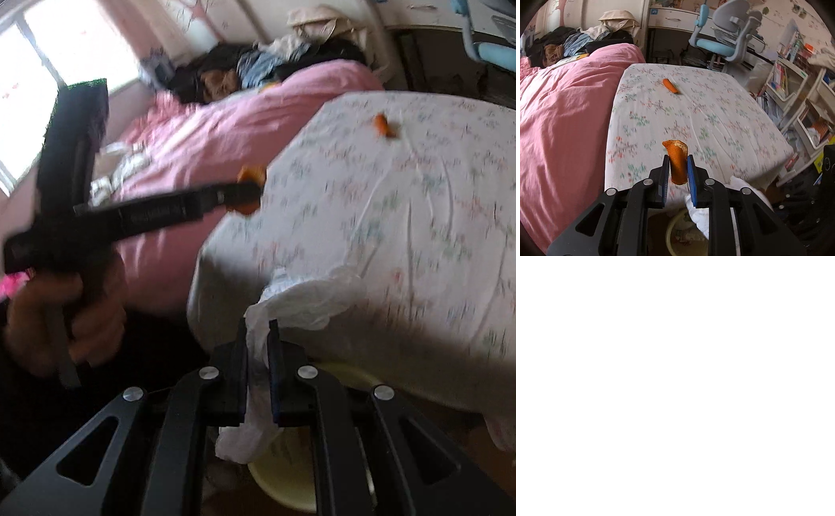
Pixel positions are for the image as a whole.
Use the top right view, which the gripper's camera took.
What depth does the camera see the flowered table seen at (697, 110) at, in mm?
302 millimeters
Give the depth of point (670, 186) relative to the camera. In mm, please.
163 millimeters
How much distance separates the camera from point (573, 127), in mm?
186 millimeters
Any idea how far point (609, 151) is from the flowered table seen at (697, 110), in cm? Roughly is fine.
22 centimeters
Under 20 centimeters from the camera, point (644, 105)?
No
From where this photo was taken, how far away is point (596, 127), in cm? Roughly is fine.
23 centimeters
